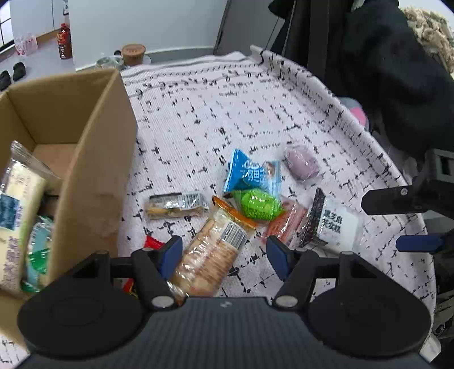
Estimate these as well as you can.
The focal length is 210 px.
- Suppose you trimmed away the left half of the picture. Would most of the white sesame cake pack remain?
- Yes
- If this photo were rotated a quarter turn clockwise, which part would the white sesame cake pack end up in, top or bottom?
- Bottom
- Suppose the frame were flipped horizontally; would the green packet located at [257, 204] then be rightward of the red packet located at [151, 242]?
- No
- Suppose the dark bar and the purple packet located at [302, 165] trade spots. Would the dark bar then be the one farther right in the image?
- Yes
